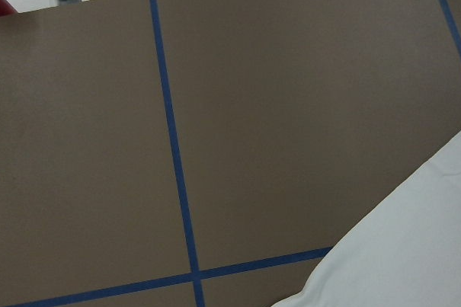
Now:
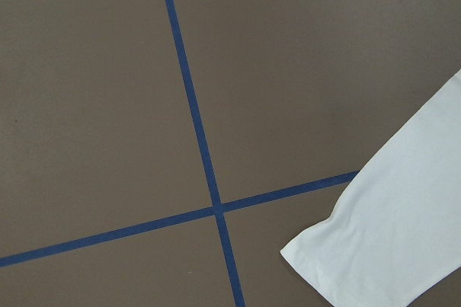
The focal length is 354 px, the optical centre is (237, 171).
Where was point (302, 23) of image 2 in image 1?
[325, 79]
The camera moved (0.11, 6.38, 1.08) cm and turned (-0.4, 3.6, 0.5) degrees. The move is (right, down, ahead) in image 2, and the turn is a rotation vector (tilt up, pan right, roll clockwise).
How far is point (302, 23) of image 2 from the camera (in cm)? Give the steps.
Same point in image 1: (325, 79)
Lens distortion: small
With the camera's turn undone = (325, 79) rotated by (0.4, -3.6, -0.5) degrees = (301, 77)
Shift in y = 77 − 23 = 54 px
Pixels from centre = 77 − 171 = -94 px
Depth = (focal length × move down − pixels from centre × move ahead) ÷ shift = (354 × 6.38 − (-94) × 1.08) ÷ 54 = (2258.52 − (-101.52)) ÷ 54 = 2360.04 ÷ 54 = 43.7 cm
